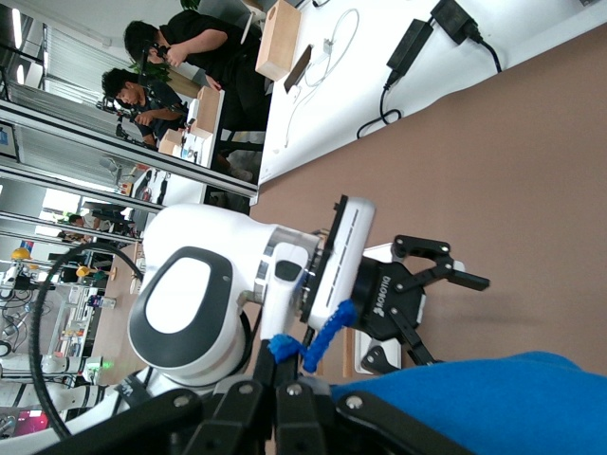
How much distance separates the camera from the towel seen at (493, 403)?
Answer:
5.1 inches
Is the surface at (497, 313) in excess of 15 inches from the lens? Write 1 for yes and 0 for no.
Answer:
1
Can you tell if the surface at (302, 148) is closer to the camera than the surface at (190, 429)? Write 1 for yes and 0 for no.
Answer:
0
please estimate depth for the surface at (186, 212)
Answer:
14.0 inches
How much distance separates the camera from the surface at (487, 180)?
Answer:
22.9 inches
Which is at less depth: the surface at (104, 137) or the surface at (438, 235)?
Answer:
the surface at (438, 235)
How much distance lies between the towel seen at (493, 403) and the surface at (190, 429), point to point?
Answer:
4.1 inches
